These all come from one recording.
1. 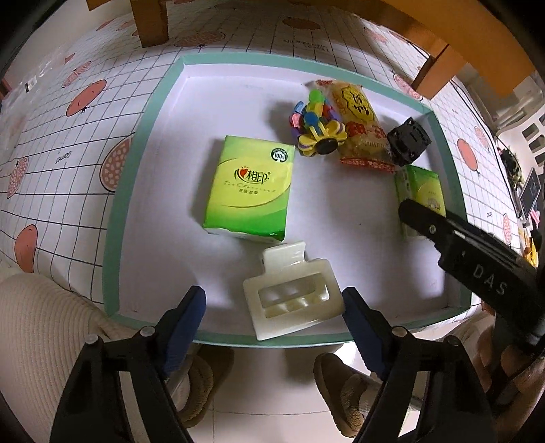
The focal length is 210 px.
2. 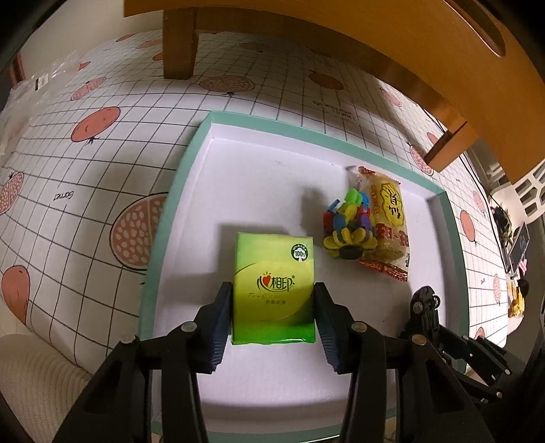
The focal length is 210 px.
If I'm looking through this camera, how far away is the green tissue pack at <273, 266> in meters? I'd estimate 0.115 m.
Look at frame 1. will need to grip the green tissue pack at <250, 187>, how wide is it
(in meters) I'd estimate 0.046 m.
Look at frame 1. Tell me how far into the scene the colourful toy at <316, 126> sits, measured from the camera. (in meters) Somewhere near 0.123 m.
